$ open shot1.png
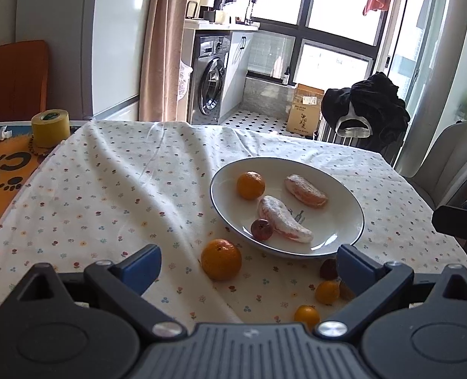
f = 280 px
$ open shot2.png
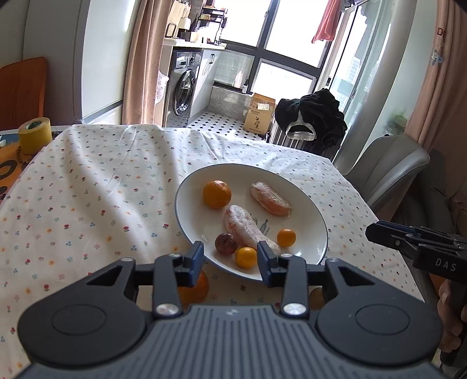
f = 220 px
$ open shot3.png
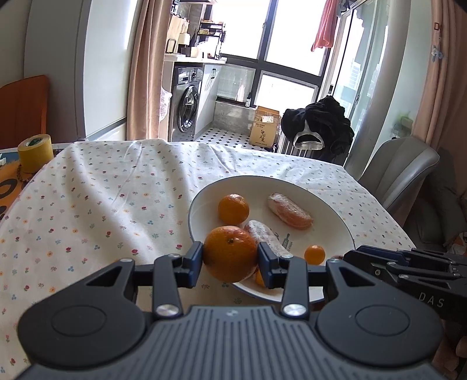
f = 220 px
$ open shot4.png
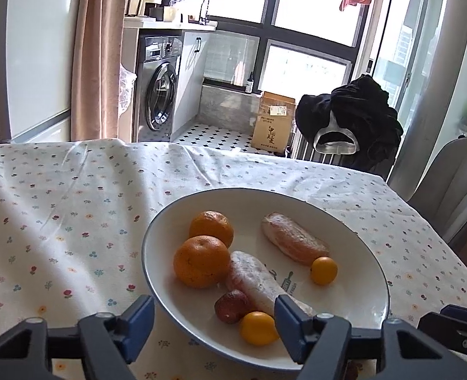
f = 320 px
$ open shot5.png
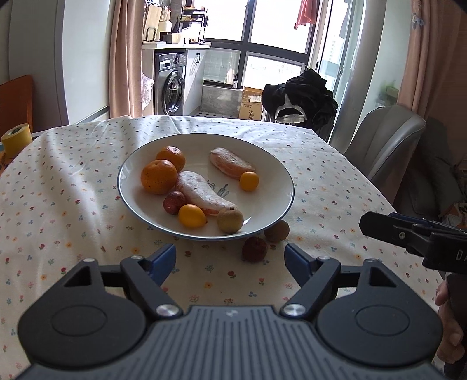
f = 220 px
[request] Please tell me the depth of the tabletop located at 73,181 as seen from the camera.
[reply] I'd say 9.5 inches.
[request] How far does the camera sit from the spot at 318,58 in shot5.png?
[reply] The spot at 318,58 in shot5.png sits about 74.6 inches away.
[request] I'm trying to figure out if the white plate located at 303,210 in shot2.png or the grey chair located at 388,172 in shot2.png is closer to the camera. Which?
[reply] The white plate, it seems.
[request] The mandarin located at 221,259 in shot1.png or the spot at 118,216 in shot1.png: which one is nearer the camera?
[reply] I'd say the mandarin located at 221,259 in shot1.png.
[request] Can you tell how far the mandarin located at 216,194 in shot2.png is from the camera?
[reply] 11.5 inches or so.
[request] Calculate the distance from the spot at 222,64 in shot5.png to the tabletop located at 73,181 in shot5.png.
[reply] About 111.5 inches apart.
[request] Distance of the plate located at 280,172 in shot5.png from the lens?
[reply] It's roughly 11.1 inches from the lens.
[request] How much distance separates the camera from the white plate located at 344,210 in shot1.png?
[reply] Approximately 15.1 inches.
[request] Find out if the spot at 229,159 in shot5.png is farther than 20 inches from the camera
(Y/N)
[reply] N
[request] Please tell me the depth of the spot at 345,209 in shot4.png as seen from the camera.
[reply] It's roughly 16.9 inches from the lens.
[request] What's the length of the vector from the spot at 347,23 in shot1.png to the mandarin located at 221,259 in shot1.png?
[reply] About 113.5 inches apart.
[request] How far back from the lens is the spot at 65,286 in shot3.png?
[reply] Estimated at 6.2 inches.
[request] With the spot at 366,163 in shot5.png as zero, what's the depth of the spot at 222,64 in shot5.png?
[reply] 57.6 inches farther.
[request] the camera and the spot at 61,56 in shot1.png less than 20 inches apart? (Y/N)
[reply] N
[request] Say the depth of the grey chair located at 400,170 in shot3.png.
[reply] The depth is 35.2 inches.
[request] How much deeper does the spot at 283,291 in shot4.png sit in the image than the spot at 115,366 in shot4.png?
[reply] 7.4 inches.
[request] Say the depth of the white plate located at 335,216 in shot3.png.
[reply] About 11.3 inches from the camera.
